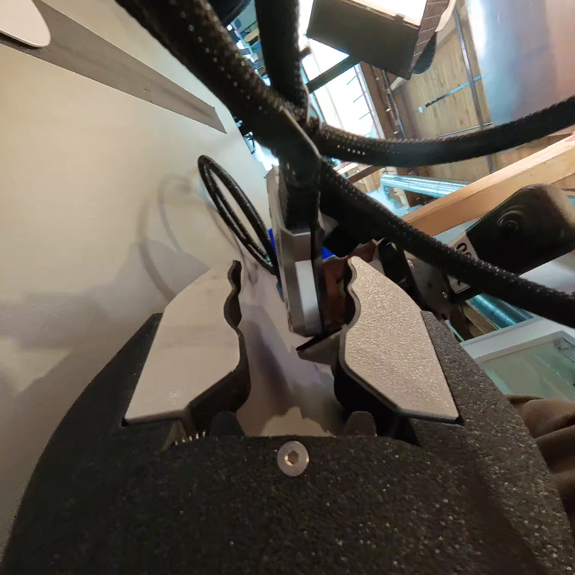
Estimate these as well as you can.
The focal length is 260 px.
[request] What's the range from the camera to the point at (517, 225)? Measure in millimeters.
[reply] The camera is 157 mm from the point at (517, 225).
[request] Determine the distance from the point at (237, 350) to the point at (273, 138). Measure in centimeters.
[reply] About 5.7 cm apart.
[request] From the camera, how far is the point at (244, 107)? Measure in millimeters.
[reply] That's 54 mm.
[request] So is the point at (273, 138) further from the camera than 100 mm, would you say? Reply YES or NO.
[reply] NO
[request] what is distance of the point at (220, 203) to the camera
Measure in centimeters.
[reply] The point at (220, 203) sits about 28.5 cm away.
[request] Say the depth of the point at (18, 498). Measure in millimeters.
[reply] Around 79 mm.
